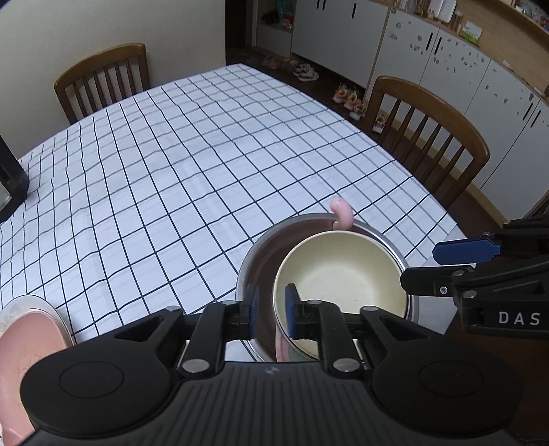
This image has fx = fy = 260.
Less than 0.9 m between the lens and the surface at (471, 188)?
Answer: no
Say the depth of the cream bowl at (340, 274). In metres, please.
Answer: In this image, the depth of the cream bowl at (340, 274) is roughly 0.235 m.
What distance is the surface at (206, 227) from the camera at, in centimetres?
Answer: Along the camera's viewing axis, the surface at (206, 227) is 32.8 cm out.
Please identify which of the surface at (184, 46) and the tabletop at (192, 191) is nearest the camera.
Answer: Comparing how far the surface at (184, 46) and the tabletop at (192, 191) are from the camera, the nearer is the tabletop at (192, 191).
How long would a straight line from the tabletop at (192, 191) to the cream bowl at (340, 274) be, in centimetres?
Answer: The distance of the tabletop at (192, 191) from the cream bowl at (340, 274) is about 23.9 cm.
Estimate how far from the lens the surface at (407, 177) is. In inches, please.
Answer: In camera coordinates, the surface at (407, 177) has a depth of 16.3 in.
